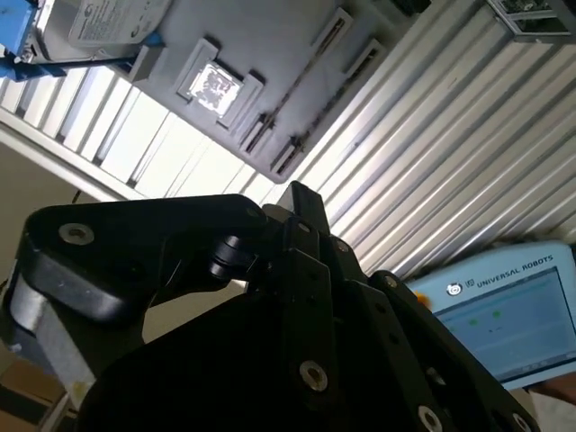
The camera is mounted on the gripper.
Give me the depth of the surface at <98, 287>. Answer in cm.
6.6
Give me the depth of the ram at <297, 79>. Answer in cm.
31.7
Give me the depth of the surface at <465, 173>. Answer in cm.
36.6
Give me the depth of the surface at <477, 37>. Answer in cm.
30.8
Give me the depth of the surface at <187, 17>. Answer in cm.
29.5
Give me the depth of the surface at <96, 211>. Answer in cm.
8.2
